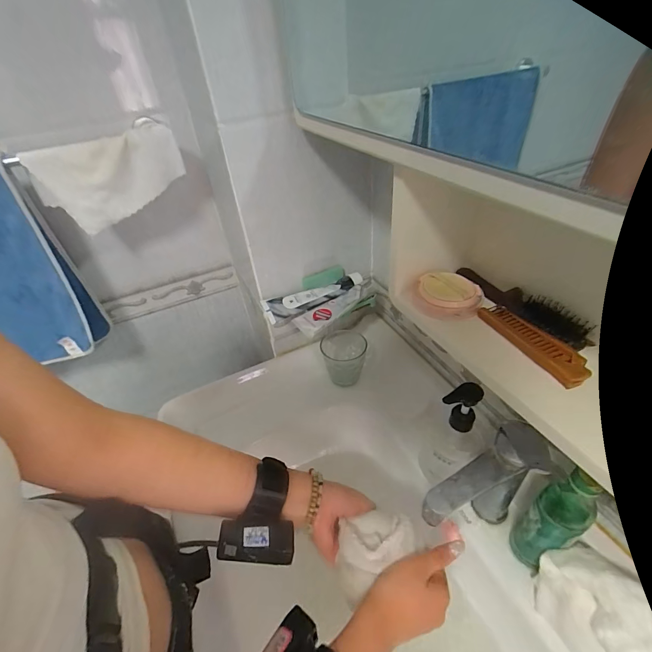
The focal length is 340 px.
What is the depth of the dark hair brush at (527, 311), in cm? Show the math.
Edge pixels: (459, 268), (594, 344)
Physical size across the line of sight ≈ 16.5 cm
Apparent size = √((594 - 459)² + (344 - 268)²) = 155 px
Distance from the camera = focal length × physical size / apparent size = 340 × 16.5 / 155 = 36.2 cm
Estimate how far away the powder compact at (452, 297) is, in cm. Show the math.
Edge pixels: (413, 297), (483, 296)
Physical size across the line of sight ≈ 8.0 cm
Apparent size = √((483 - 413)² + (297 - 296)²) = 70 px
Distance from the camera = focal length × physical size / apparent size = 340 × 8.0 / 70 = 38.9 cm
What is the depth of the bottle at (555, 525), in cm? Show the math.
Edge pixels: (516, 558), (593, 480)
Physical size across the line of sight ≈ 12.2 cm
Apparent size = √((593 - 516)² + (558 - 480)²) = 110 px
Distance from the camera = focal length × physical size / apparent size = 340 × 12.2 / 110 = 37.7 cm
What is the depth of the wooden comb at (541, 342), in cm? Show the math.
Edge pixels: (482, 307), (580, 386)
Physical size across the line of sight ≈ 12.0 cm
Apparent size = √((580 - 482)² + (386 - 307)²) = 126 px
Distance from the camera = focal length × physical size / apparent size = 340 × 12.0 / 126 = 32.4 cm
